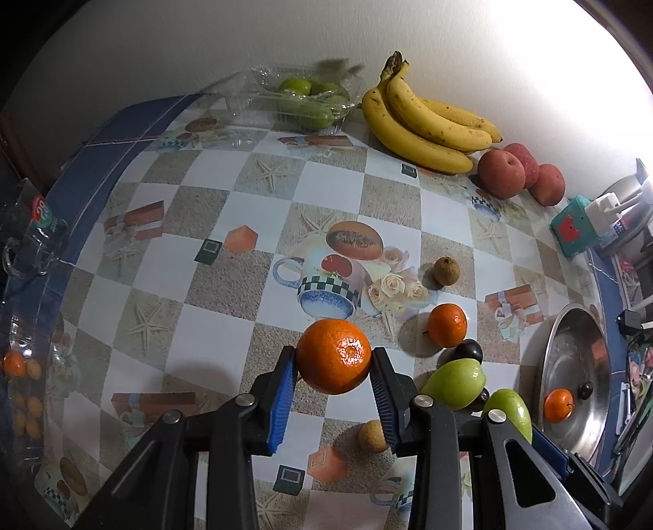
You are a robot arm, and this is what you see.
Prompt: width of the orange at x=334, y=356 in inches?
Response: 1.4 in

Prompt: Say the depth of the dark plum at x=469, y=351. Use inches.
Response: 7.1 in

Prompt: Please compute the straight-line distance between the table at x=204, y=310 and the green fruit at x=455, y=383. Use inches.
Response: 8.0 in

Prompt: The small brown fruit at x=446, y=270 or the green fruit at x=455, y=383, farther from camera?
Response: The small brown fruit

